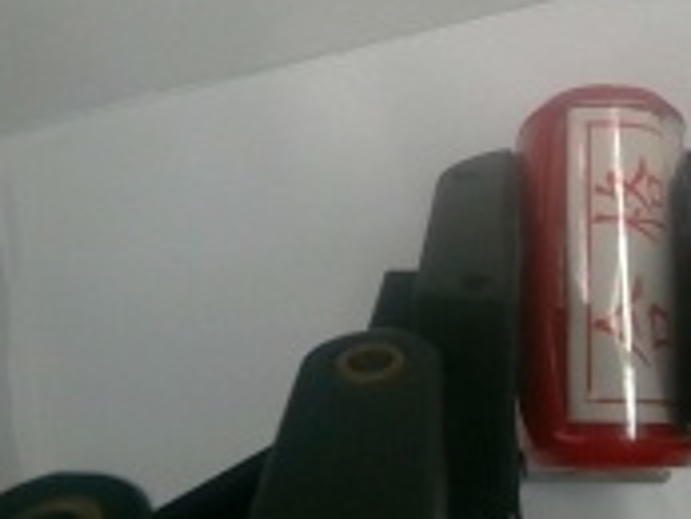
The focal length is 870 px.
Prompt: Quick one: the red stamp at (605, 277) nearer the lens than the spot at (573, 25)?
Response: Yep.

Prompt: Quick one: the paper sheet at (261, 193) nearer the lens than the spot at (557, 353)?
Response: Nope.

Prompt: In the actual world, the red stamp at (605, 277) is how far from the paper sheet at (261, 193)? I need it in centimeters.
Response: 7.4 centimeters.

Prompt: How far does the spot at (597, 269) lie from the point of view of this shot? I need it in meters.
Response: 0.087 meters.

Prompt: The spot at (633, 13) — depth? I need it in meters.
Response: 0.144 meters.

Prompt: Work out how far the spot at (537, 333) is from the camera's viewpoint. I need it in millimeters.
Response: 88 millimeters.

